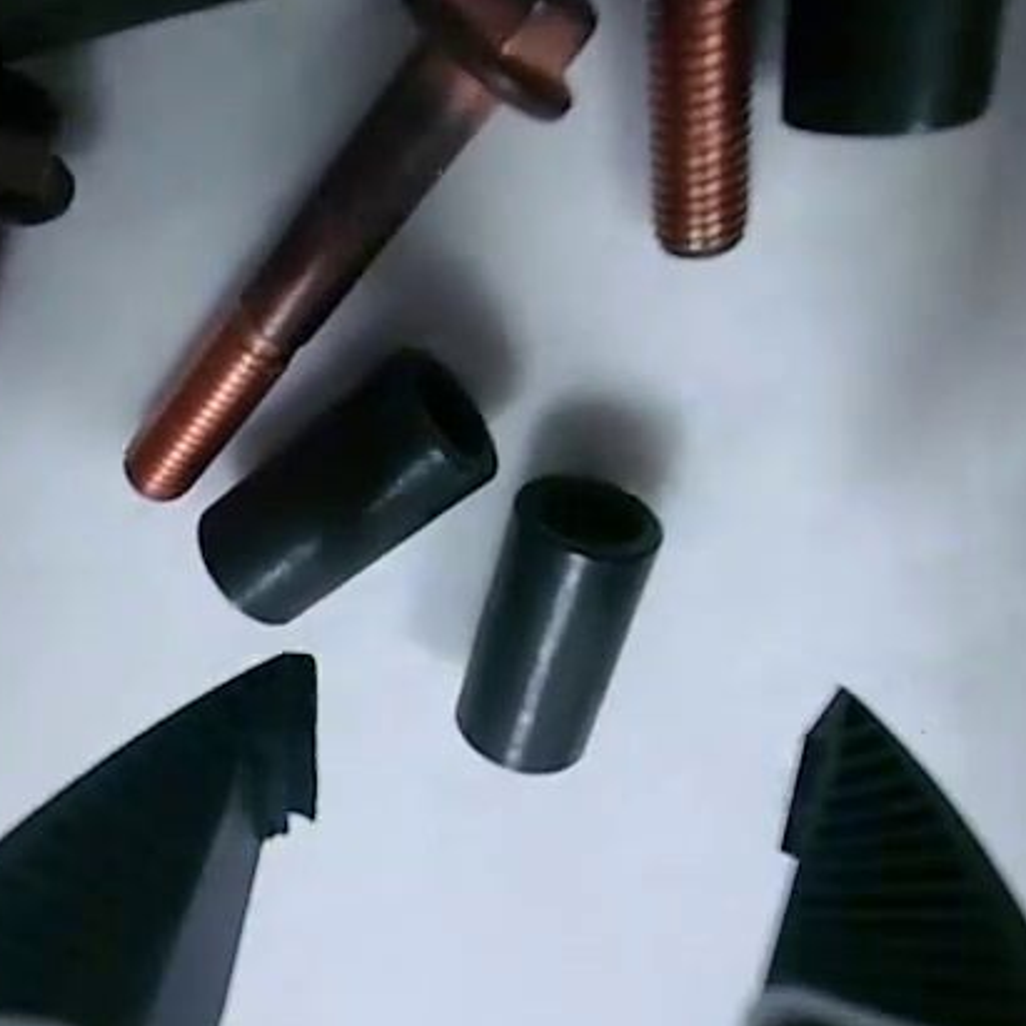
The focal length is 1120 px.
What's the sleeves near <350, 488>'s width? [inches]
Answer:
0.7 in.
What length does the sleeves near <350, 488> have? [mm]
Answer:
38 mm.
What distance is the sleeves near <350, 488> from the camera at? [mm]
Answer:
127 mm.
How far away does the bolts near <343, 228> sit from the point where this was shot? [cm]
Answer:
11.6 cm.
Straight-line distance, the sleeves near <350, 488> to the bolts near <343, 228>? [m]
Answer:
0.028 m.
